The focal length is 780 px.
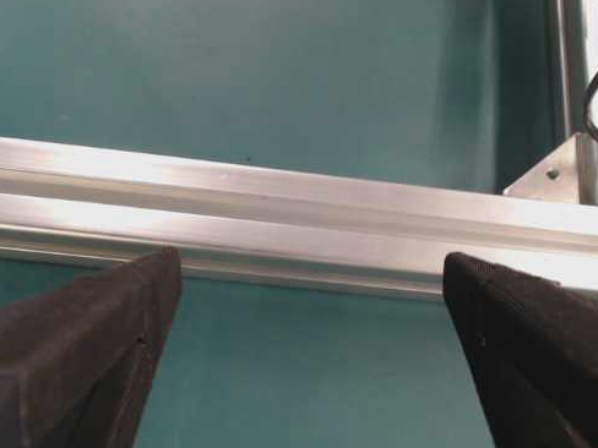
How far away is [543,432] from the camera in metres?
0.128

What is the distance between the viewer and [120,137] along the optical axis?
0.277m

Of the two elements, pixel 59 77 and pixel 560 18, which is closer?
pixel 59 77

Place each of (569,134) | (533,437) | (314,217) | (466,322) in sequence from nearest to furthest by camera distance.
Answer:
(533,437), (466,322), (314,217), (569,134)

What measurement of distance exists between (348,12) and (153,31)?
0.077 meters

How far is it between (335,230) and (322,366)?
0.048m

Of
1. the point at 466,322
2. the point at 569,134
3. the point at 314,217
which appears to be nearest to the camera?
the point at 466,322

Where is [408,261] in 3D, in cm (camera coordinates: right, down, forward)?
(3.4, 1.2, 24.0)

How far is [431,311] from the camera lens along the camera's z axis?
0.269m

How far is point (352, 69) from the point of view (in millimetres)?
301

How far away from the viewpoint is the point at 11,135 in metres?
0.271

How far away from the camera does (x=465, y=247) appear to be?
0.809 ft

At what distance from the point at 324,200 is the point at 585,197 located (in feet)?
0.300

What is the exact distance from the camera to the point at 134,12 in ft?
0.973

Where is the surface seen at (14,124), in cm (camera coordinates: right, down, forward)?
(-10.0, -3.5, 27.2)

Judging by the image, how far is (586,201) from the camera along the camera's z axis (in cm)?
26.3

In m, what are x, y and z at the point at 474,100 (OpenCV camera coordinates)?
(0.068, -0.048, 0.304)

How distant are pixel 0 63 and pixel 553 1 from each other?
0.713ft

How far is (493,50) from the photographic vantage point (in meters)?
0.314

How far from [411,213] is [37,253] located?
0.391ft

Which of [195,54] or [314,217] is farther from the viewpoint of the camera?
[195,54]

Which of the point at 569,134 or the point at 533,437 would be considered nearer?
the point at 533,437

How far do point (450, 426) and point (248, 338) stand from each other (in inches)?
2.84
